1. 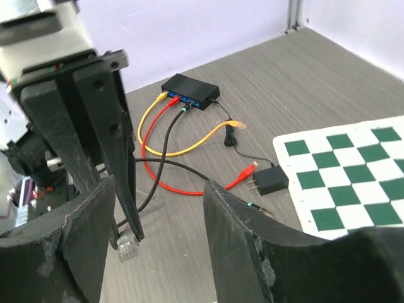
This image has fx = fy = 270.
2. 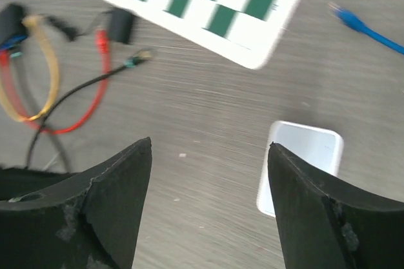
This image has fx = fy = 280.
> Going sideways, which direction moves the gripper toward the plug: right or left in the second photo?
Left
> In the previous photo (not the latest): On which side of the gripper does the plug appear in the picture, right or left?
Right
